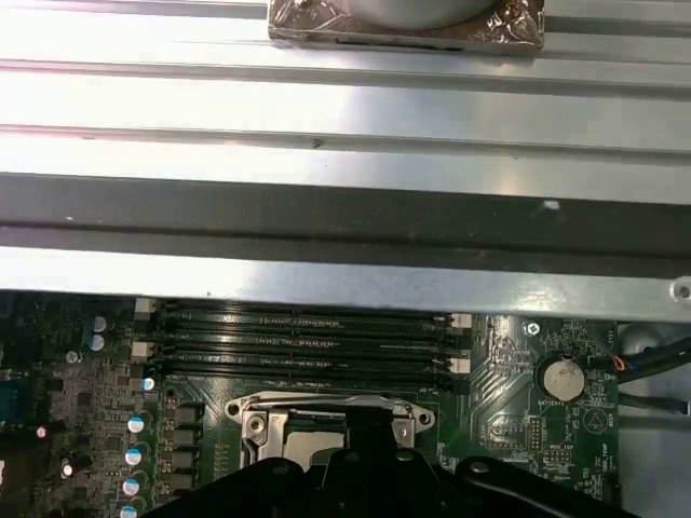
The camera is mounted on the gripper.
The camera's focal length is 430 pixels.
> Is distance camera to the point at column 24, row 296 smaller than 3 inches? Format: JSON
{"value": false}
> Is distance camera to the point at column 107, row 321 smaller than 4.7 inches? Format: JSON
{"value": false}
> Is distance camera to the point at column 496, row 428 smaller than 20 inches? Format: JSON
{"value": true}
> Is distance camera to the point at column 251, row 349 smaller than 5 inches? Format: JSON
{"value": false}
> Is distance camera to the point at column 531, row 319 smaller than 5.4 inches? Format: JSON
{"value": false}
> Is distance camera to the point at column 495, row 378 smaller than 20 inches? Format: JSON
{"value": true}
